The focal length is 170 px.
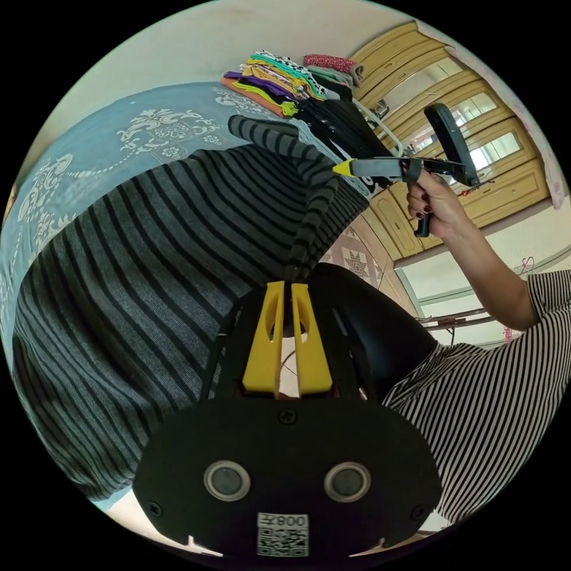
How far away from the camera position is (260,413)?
48mm

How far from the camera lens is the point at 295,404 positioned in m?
0.051

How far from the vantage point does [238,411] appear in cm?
4.8

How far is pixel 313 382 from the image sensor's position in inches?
2.55

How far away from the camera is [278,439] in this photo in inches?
1.60

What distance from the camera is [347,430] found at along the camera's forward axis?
0.140 feet

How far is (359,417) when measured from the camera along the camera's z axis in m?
0.045
